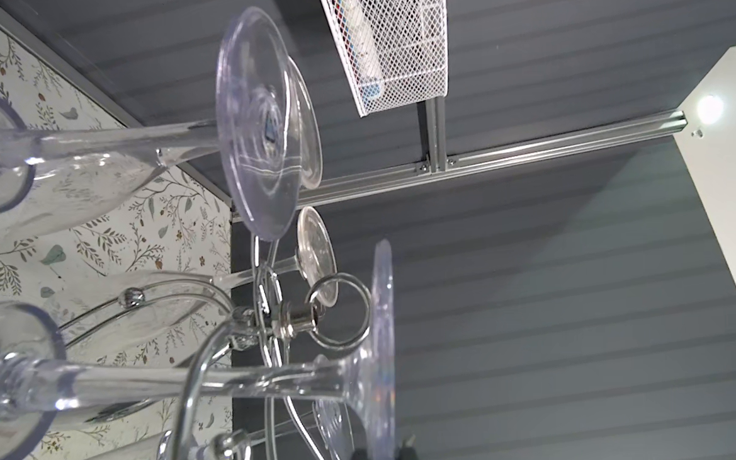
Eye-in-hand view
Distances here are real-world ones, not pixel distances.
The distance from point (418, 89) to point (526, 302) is 49.1 cm.
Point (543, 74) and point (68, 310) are 72.8 cm apart.
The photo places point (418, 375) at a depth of 79.8 cm.
